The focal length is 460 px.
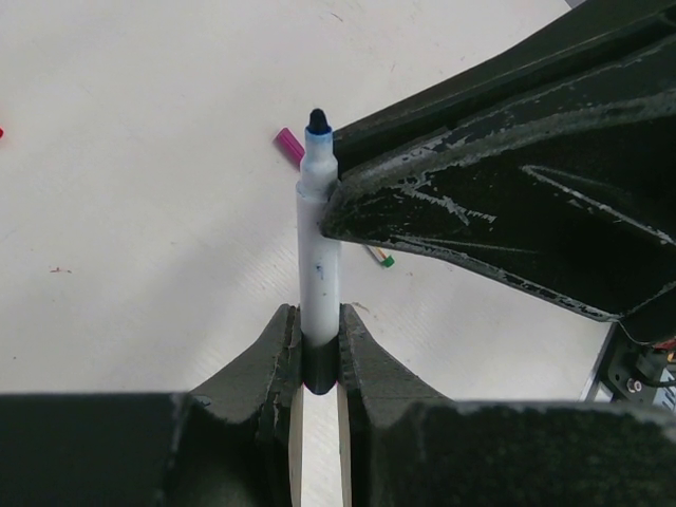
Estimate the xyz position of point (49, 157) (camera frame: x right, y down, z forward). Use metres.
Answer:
(-0.190, -0.063, 0.295)

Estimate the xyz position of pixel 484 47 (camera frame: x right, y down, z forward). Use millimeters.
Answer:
(154, -218, 487)

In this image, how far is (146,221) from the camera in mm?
312

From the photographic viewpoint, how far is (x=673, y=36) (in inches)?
2.79

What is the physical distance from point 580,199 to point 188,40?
0.352 metres

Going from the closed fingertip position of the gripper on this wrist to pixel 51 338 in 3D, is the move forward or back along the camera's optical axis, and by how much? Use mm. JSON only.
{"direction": "forward", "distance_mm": 125}

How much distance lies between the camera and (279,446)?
6.8 cm

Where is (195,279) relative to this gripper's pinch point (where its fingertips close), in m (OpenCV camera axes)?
(-0.094, -0.002, 0.169)

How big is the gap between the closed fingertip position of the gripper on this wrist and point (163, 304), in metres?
0.193

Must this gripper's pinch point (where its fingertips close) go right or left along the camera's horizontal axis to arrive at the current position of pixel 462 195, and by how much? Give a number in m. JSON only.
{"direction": "right", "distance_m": 0.026}

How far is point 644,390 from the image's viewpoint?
471 millimetres

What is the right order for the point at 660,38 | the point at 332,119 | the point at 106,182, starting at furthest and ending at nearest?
the point at 332,119
the point at 106,182
the point at 660,38

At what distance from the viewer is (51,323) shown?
0.906 ft

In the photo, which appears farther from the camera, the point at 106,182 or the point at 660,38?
the point at 106,182

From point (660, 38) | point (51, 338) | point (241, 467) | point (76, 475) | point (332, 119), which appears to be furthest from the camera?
point (332, 119)

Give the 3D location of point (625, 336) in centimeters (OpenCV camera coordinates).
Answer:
(29.7, 8.5, 47.5)

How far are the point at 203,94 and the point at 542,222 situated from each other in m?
0.319

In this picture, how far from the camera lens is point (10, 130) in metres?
0.289

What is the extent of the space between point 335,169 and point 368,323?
293 millimetres

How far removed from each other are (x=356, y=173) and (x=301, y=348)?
5.2cm

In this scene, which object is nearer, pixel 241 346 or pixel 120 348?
pixel 120 348

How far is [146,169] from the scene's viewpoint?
0.319 m

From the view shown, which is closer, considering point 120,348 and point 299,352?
point 299,352

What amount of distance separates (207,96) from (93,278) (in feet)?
0.522

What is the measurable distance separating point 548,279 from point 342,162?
0.052m

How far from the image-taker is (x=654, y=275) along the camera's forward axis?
0.314 ft

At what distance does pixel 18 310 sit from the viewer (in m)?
0.271
